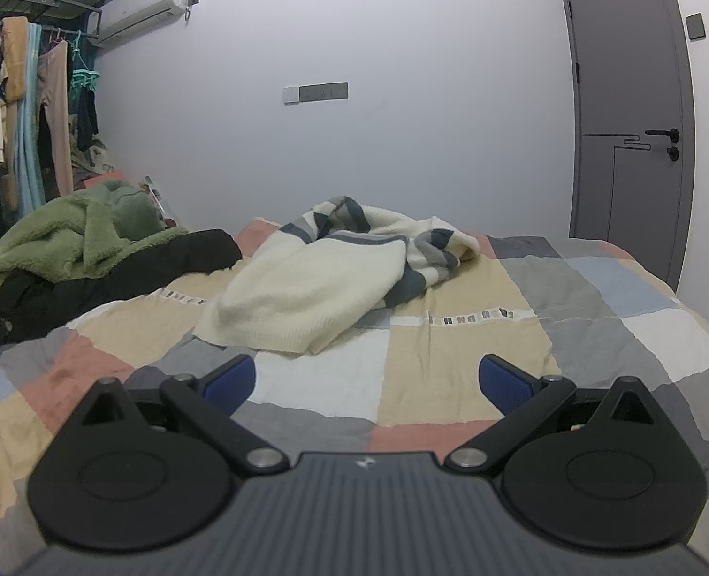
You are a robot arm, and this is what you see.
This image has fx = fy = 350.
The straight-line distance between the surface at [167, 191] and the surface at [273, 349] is 1.86 metres.
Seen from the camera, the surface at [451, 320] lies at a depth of 0.49 metres.
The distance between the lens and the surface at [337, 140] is 1.64 metres.
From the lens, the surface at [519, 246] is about 0.71 metres away.
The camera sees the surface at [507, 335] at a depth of 0.43 metres.
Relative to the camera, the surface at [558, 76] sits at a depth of 1.32 metres.
